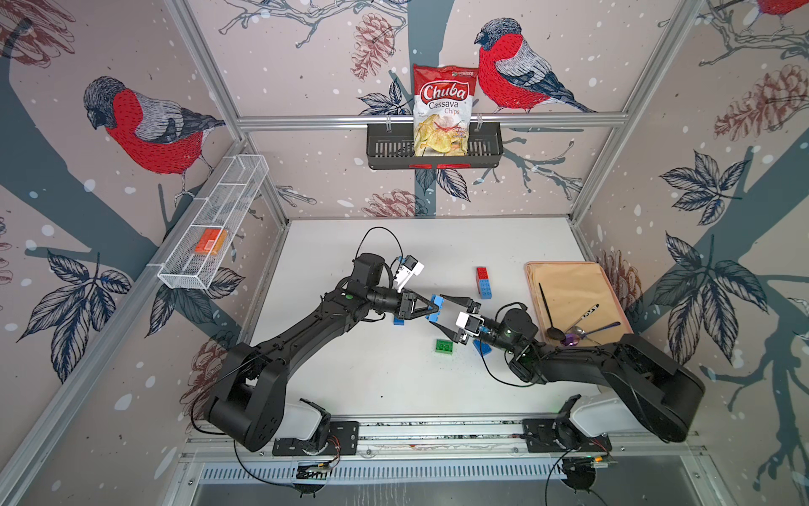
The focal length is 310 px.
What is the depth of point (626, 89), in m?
0.908
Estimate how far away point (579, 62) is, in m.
0.854
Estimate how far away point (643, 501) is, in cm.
67.1
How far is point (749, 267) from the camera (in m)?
0.631
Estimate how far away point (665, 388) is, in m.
0.454
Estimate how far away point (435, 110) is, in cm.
87.0
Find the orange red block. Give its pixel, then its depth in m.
(210, 242), 0.725 m
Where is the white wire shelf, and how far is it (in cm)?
(211, 221), 79.9 cm
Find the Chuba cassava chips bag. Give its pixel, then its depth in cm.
(443, 95), 86.3 cm
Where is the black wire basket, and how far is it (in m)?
(389, 146), 0.963 m
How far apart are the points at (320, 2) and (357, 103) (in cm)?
25.5
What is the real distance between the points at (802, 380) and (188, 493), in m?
1.256
